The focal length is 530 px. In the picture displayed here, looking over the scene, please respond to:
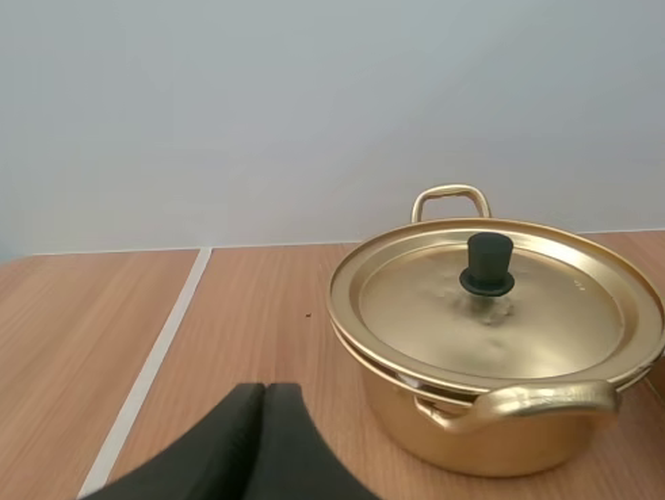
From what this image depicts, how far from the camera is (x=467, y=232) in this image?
34.4 cm

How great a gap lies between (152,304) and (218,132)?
0.511 feet

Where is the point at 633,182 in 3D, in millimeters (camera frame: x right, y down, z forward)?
(261, -59, 462)

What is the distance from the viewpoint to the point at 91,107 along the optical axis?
44.6cm

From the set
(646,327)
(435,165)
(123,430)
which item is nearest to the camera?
(646,327)

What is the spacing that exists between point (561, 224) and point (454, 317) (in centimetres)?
27.7

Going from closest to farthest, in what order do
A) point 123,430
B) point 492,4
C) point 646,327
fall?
point 646,327
point 123,430
point 492,4

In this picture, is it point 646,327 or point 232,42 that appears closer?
point 646,327

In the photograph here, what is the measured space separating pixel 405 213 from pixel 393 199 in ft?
0.059

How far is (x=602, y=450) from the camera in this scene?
272 mm

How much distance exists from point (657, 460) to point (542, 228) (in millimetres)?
143

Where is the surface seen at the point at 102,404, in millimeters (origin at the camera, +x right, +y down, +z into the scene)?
(-144, 96, 321)

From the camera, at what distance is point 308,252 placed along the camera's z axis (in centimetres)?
48.7

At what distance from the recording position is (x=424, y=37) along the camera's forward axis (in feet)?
1.355

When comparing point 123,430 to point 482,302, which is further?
point 123,430

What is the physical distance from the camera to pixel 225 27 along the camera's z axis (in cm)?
41.3

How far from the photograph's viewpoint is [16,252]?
1.701 feet

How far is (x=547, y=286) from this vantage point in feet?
0.919

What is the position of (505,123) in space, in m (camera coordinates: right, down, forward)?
(0.143, -0.104, 0.442)

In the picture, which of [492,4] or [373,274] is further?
[492,4]

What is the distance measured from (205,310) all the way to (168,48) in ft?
0.690

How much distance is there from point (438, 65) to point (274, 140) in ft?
0.481

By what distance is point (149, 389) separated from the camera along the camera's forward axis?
332mm
